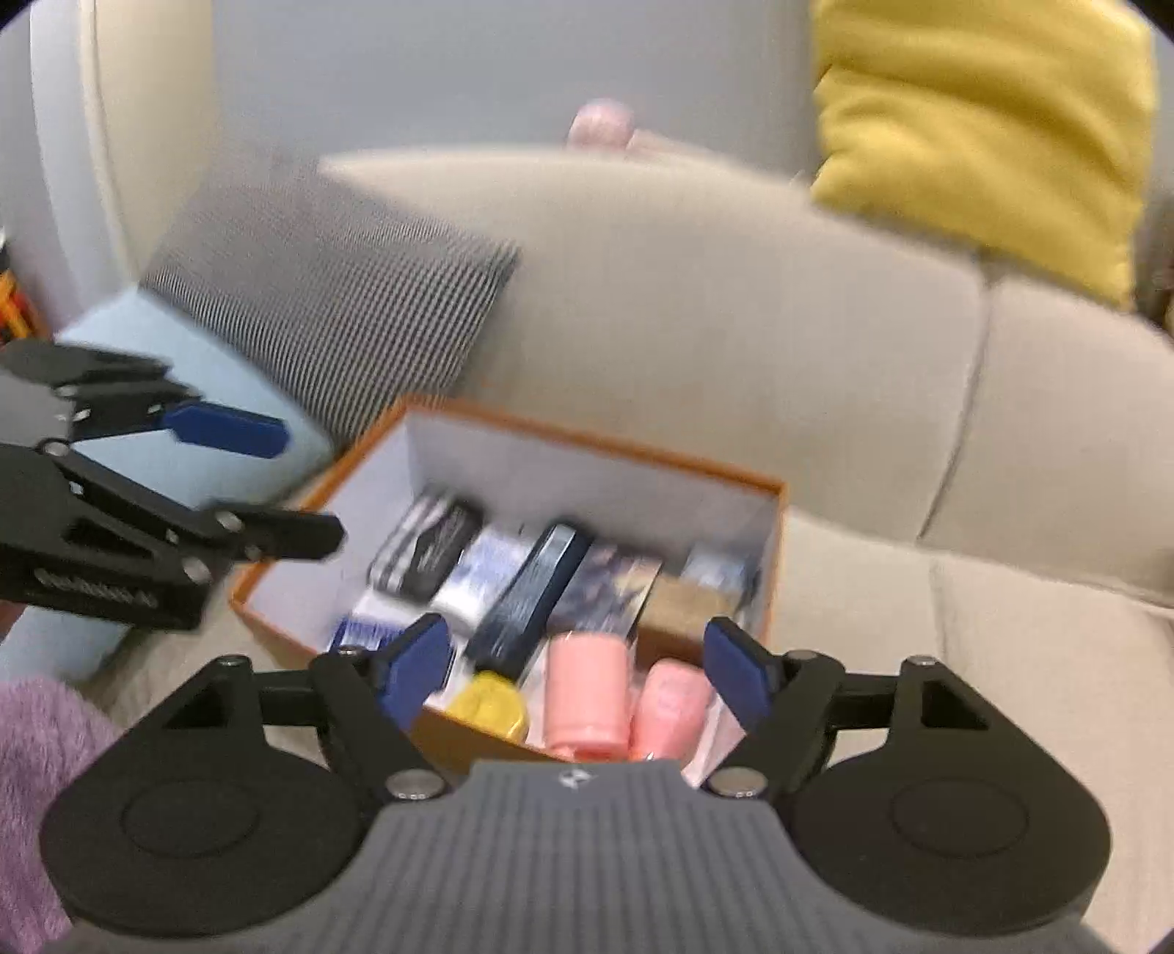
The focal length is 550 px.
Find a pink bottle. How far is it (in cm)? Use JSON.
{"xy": [588, 667], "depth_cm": 29.6}
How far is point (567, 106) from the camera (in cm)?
57.5
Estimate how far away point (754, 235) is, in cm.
41.5
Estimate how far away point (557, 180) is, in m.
0.467
